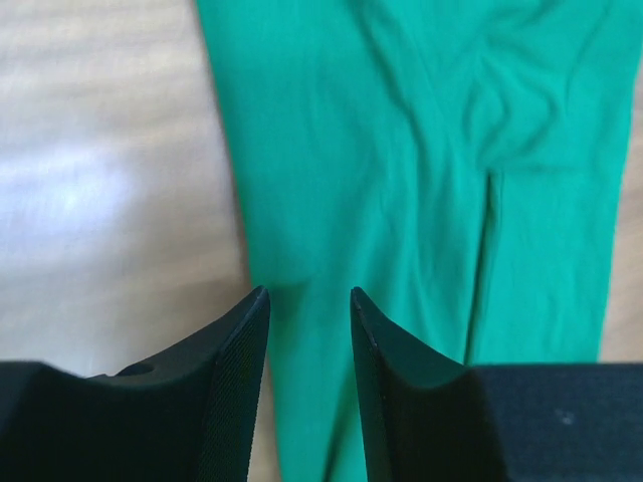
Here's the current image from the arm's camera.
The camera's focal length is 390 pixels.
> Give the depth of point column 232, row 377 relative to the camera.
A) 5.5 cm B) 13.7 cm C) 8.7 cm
C)
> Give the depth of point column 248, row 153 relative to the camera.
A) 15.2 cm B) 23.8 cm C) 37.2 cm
A)
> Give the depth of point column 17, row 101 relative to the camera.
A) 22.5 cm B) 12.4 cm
B)
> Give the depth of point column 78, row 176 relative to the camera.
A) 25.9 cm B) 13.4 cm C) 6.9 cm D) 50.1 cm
B)
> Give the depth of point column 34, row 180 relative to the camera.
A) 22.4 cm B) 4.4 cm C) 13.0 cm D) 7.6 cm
C)
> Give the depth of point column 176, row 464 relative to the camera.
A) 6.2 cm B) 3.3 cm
A)
